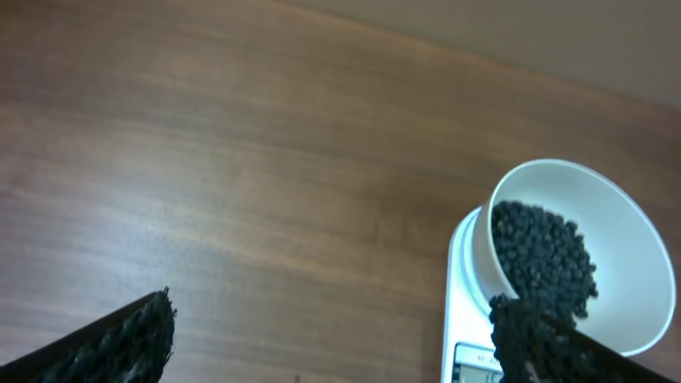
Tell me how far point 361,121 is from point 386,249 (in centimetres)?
16.4

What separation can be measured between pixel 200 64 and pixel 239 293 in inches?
11.34

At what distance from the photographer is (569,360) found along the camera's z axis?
0.069m

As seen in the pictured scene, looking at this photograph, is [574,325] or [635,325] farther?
[574,325]

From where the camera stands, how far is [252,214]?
359 millimetres

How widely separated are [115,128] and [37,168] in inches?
3.18

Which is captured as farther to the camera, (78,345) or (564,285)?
(564,285)

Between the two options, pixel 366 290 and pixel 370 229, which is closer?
pixel 366 290

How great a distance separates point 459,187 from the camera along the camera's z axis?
0.413 metres

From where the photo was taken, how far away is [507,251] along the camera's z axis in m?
0.319

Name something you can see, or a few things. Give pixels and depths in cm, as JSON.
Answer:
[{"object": "bowl", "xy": [638, 230], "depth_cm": 31.3}]

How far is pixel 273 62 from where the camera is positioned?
45.0 centimetres

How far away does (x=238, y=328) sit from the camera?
312 millimetres

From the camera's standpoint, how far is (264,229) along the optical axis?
35.5 centimetres

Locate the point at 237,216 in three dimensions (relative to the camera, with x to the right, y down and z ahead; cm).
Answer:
(-10.7, 2.5, 35.6)

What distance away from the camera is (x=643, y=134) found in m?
0.503

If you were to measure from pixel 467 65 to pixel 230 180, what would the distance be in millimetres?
375

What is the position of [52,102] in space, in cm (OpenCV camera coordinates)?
(-31.9, -9.9, 37.7)
